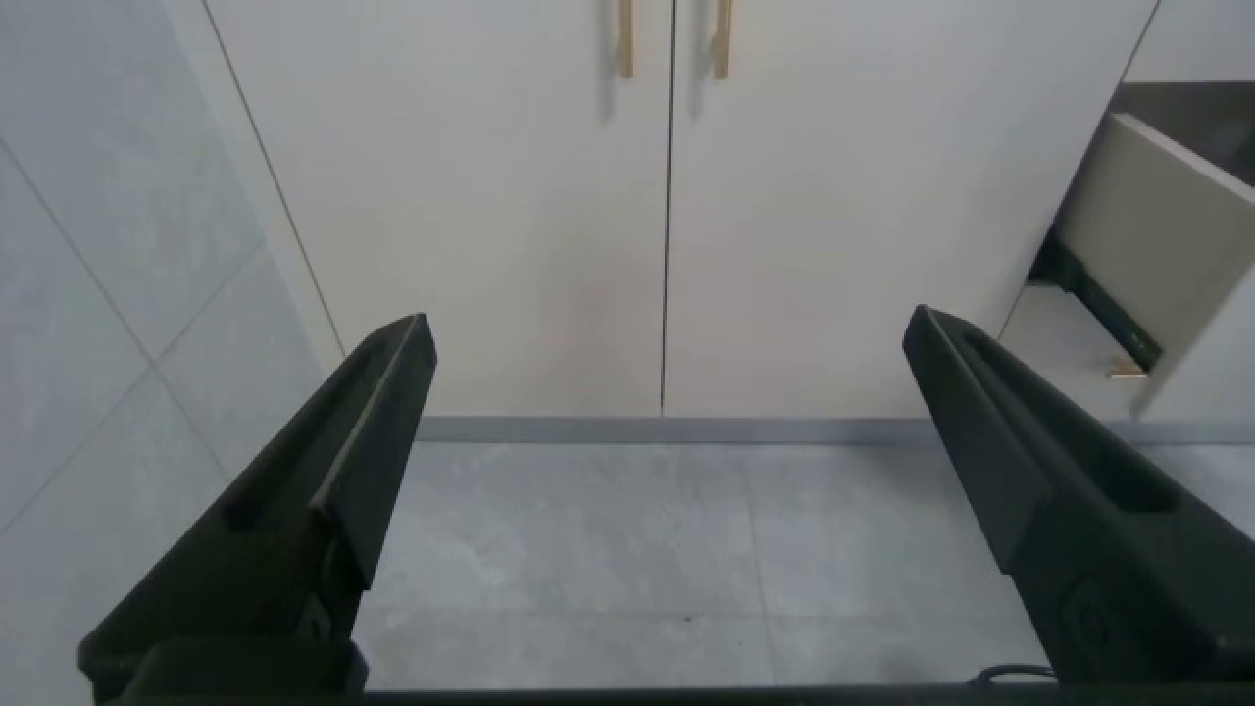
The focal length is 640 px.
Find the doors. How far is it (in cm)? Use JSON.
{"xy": [491, 197], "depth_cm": 66.9}
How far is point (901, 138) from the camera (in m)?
0.615
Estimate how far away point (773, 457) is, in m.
1.005
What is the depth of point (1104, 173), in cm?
61.7
